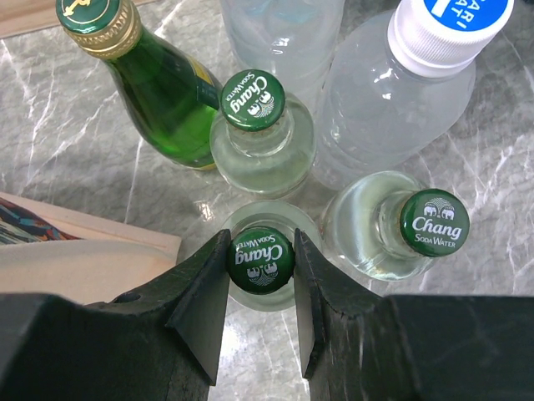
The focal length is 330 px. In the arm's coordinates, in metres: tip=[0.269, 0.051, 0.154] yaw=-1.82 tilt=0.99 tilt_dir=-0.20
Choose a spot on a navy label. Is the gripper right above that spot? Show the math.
Navy label: at (468, 16)
Where the gripper would land: (261, 239)
Offset right in the picture ~ 0.065 m
Offset up in the picture ~ 0.064 m
Picture right, in the arm's axes = (cos(yaw), sin(yaw)) = (cos(-1.82), sin(-1.82)) = (-0.247, -0.969)
Picture up, in the arm's axes = (-sin(yaw), cos(yaw)) = (0.969, -0.247)
Move = offset right * picture right + offset up * picture up = 0.065 * (-0.247, -0.969) + 0.064 * (0.969, -0.247) = (0.046, -0.079) m
Target = tip + move = (0.269, 0.051) + (0.046, -0.079) = (0.315, -0.028) m
Length of the move = sqrt(0.046**2 + (-0.079)**2) = 0.091 m
Lined up (within 0.02 m)? 0.091 >= 0.02, so no
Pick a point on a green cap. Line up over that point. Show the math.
Green cap: at (435, 219)
Where the gripper would land: (261, 239)
Offset right in the picture ~ 0.069 m
Offset up in the picture ~ 0.008 m
Picture right, in the arm's axes = (cos(yaw), sin(yaw)) = (cos(-1.82), sin(-1.82)) = (-0.247, -0.969)
Picture up, in the arm's axes = (-sin(yaw), cos(yaw)) = (0.969, -0.247)
Move = offset right * picture right + offset up * picture up = 0.069 * (-0.247, -0.969) + 0.008 * (0.969, -0.247) = (-0.009, -0.069) m
Target = tip + move = (0.269, 0.051) + (-0.009, -0.069) = (0.260, -0.018) m
Length of the move = sqrt((-0.009)**2 + (-0.069)**2) = 0.070 m
Lined up already (within 0.02 m)? 0.070 >= 0.02, so no
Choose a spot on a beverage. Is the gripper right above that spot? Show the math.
Beverage: at (386, 225)
Where the gripper would land: (261, 239)
Offset right in the picture ~ 0.055 m
Offset up in the picture ~ 0.006 m
Picture right, in the arm's axes = (cos(yaw), sin(yaw)) = (cos(-1.82), sin(-1.82)) = (-0.247, -0.969)
Picture up, in the arm's axes = (-sin(yaw), cos(yaw)) = (0.969, -0.247)
Move = offset right * picture right + offset up * picture up = 0.055 * (-0.247, -0.969) + 0.006 * (0.969, -0.247) = (-0.008, -0.055) m
Target = tip + move = (0.269, 0.051) + (-0.008, -0.055) = (0.261, -0.004) m
Length of the move = sqrt((-0.008)**2 + (-0.055)**2) = 0.056 m
Lined up (within 0.02 m)? 0.056 >= 0.02, so no
